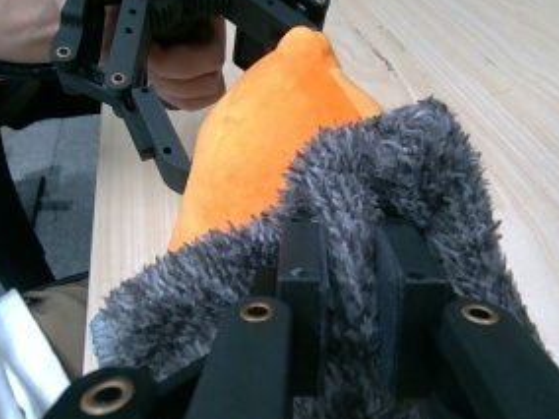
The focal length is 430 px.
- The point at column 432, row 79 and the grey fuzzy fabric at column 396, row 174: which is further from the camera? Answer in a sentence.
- Of the point at column 432, row 79 and the grey fuzzy fabric at column 396, row 174, the camera is farther from the point at column 432, row 79.
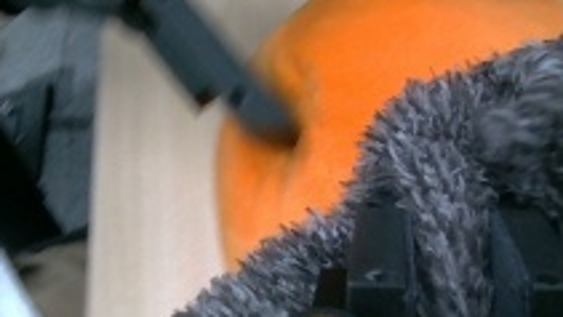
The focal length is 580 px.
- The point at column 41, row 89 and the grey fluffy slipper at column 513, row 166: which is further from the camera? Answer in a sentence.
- Of the point at column 41, row 89 and the grey fluffy slipper at column 513, row 166, the camera is farther from the point at column 41, row 89.
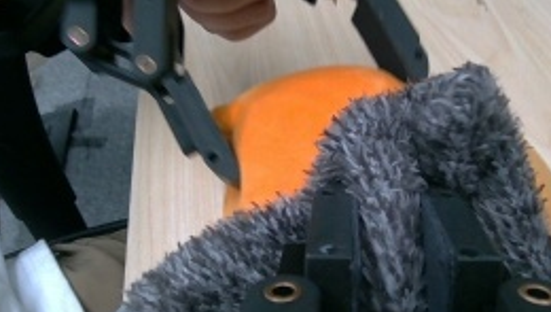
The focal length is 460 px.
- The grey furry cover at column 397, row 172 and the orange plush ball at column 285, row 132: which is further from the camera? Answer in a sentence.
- Of the grey furry cover at column 397, row 172 and the orange plush ball at column 285, row 132, the camera is farther from the orange plush ball.
